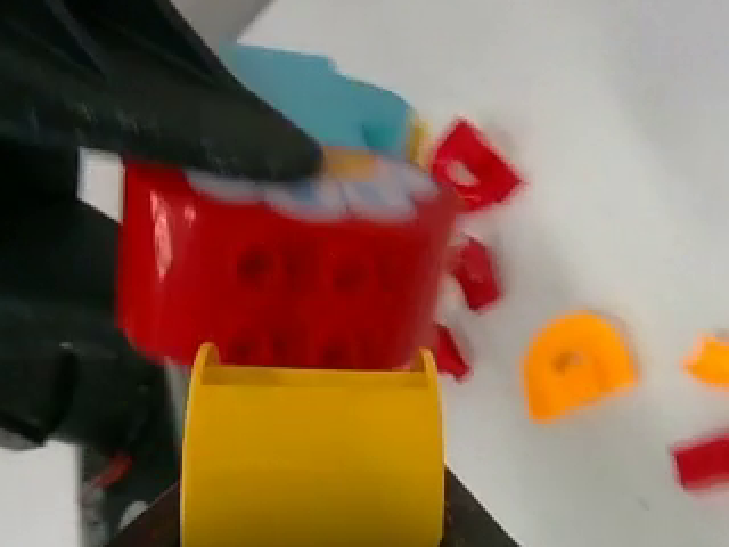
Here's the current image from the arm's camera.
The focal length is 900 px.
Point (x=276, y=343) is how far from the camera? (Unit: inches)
6 in
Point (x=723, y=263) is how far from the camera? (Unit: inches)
14 in
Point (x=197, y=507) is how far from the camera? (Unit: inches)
4 in
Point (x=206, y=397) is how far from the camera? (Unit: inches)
5 in
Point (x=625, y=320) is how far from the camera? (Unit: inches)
15 in
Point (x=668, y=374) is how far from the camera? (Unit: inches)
14 in
